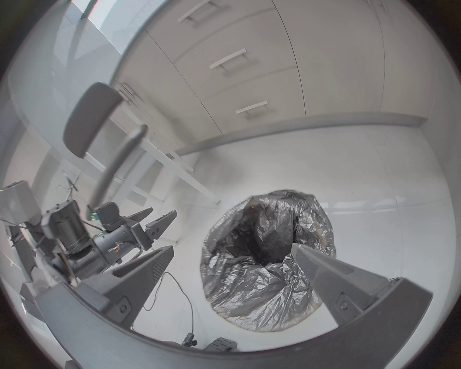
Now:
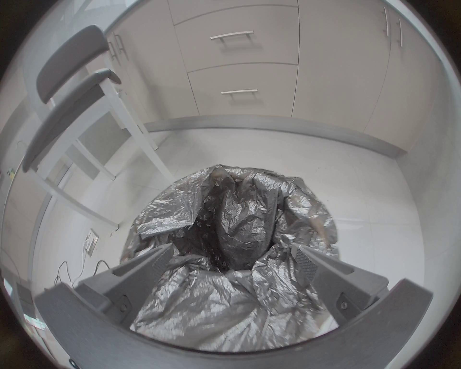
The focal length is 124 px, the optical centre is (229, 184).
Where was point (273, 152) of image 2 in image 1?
[296, 153]
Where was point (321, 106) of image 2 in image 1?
[331, 99]
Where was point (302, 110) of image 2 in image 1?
[314, 107]
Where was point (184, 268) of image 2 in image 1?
[238, 264]
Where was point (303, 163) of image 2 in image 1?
[326, 159]
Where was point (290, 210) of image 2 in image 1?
[300, 225]
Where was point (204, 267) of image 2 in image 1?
[251, 262]
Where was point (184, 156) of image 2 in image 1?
[219, 173]
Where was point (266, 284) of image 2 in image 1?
[290, 272]
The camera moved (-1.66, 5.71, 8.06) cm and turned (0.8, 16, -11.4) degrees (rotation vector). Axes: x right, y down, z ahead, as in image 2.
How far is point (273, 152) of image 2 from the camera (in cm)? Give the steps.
In image 1: (296, 153)
Lens distortion: too large to triangulate
Estimated depth ≈ 52.6 cm
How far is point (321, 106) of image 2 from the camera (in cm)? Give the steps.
In image 1: (331, 99)
Lens distortion: too large to triangulate
Estimated depth ≈ 39.0 cm
